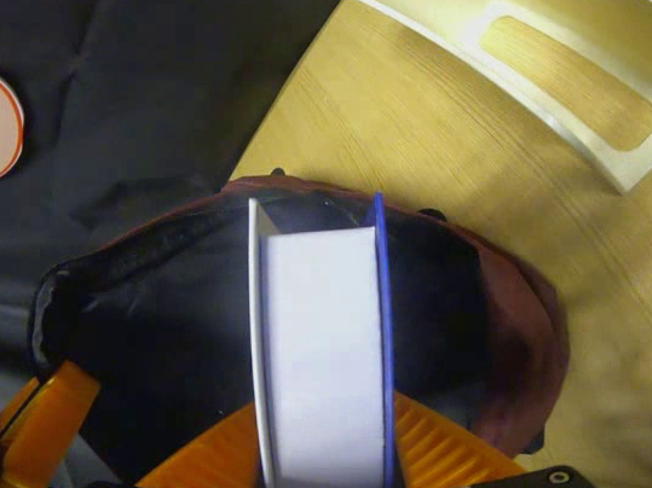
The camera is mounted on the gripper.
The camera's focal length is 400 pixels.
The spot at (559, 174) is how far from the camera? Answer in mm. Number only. 259
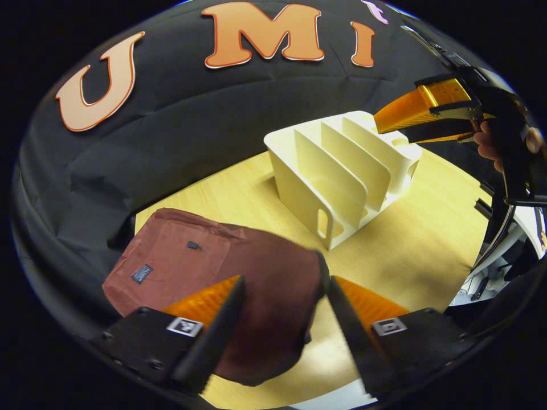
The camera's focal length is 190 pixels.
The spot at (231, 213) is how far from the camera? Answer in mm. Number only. 481
